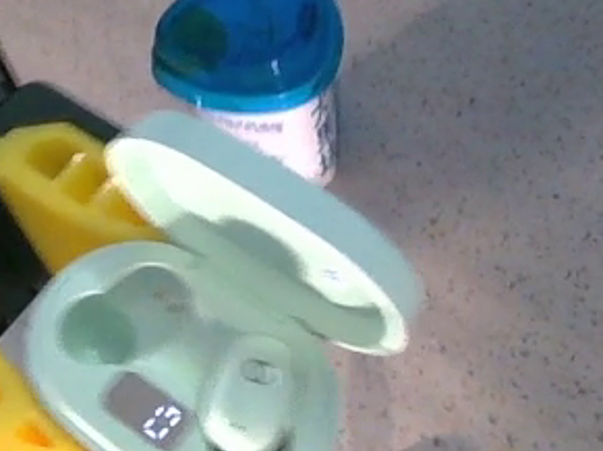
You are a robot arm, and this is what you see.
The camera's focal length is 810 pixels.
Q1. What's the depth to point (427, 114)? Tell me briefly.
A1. Roughly 475 mm from the viewpoint.

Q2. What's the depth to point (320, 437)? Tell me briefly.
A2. Roughly 144 mm from the viewpoint.

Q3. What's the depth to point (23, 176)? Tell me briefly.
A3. Roughly 170 mm from the viewpoint.

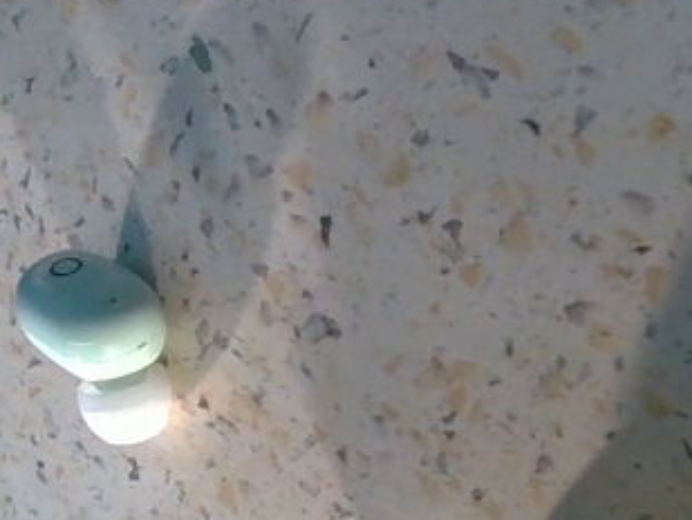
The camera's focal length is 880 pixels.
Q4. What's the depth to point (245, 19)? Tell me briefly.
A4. Roughly 112 mm from the viewpoint.

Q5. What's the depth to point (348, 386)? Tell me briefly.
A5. Roughly 106 mm from the viewpoint.

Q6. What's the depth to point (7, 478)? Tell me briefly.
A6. Roughly 155 mm from the viewpoint.

